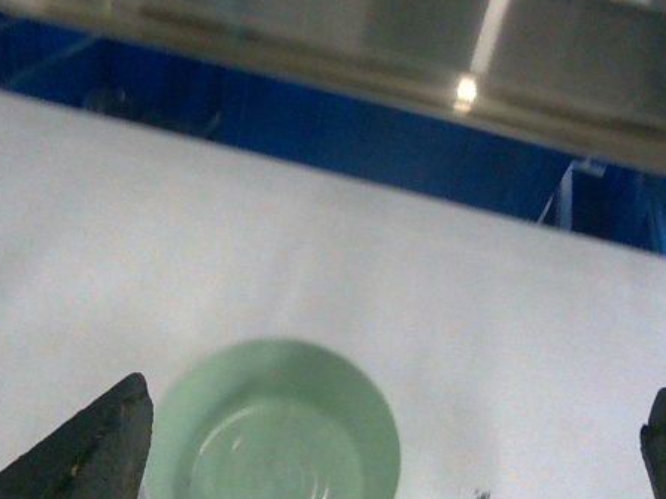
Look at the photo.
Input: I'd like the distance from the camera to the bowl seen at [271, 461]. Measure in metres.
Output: Around 0.314 m
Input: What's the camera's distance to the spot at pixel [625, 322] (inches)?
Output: Around 16.4 in
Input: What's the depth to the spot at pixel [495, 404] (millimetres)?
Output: Around 355 mm
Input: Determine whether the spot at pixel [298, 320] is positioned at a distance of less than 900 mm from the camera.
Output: Yes
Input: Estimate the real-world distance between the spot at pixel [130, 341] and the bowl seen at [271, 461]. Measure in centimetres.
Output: Around 11.4 cm
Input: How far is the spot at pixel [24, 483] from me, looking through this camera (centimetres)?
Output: Around 7.4 cm
